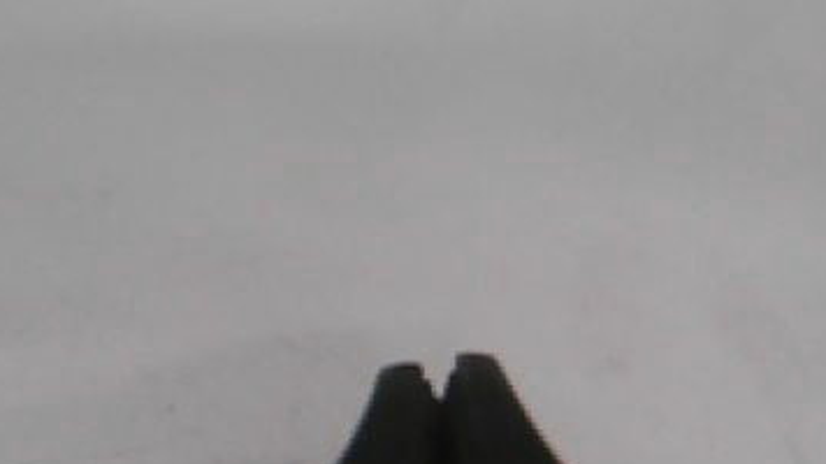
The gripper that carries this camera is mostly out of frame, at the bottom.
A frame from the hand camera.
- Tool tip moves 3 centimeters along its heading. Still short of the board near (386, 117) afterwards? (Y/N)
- Y
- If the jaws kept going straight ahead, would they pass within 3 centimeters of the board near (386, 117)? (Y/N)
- Y
